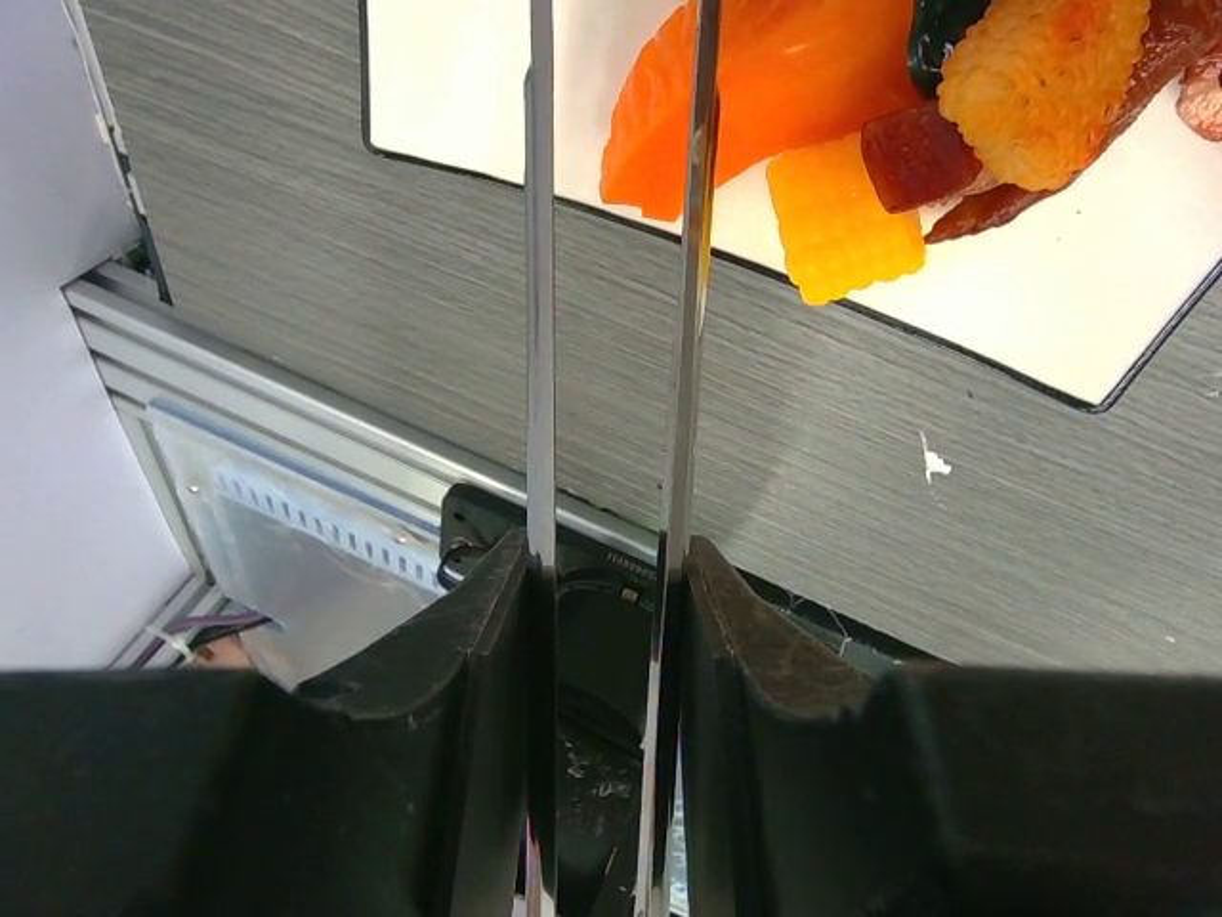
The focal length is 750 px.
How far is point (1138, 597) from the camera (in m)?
0.258
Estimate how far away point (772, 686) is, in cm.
7.4
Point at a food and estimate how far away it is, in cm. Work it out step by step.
Location: (846, 247)
Opposite edges: (824, 143), (864, 285)
Span in pixels = sqrt((864 - 824)**2 + (285 - 143)**2) = 148 px
Real span ~ 3.2 cm
Distance from the camera = focal length * real span / span in pixels = 750 * 3.2 / 148 = 16.2 cm
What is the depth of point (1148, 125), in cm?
15.0
